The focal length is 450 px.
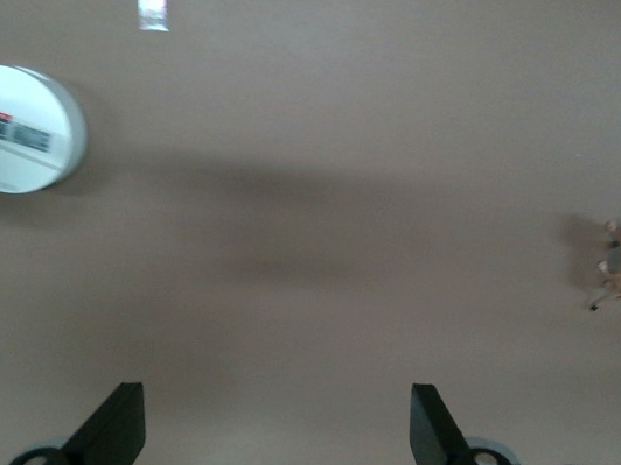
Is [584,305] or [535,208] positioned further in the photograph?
[584,305]

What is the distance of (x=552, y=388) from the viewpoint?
587 millimetres

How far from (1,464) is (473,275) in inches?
24.48

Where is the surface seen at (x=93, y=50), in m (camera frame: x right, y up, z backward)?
(-0.208, 0.175, -0.426)

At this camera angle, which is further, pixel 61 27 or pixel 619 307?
pixel 619 307

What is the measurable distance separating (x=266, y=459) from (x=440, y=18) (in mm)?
559

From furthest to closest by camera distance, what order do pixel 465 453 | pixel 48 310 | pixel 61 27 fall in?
pixel 48 310 → pixel 61 27 → pixel 465 453

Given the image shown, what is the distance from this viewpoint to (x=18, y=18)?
41.2 centimetres

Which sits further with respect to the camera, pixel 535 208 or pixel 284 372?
pixel 284 372

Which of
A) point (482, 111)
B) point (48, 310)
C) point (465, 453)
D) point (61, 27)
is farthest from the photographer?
point (48, 310)

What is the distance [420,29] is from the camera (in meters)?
0.442

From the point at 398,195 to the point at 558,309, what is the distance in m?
0.253

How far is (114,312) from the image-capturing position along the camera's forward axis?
1.673 feet

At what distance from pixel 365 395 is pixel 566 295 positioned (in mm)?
273

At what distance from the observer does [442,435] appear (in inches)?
4.66

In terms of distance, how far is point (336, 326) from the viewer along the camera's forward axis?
0.536 m

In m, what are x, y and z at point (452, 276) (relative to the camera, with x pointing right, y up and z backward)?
(0.165, -0.051, -0.527)

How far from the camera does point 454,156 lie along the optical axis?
1.586 feet

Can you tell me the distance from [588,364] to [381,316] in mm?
284

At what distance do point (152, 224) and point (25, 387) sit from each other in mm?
260

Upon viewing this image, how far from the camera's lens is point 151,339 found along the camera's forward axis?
1.718 ft

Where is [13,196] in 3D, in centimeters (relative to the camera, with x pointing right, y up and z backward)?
(-30.8, 3.7, -46.3)

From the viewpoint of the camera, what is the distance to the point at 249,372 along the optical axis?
1.792ft
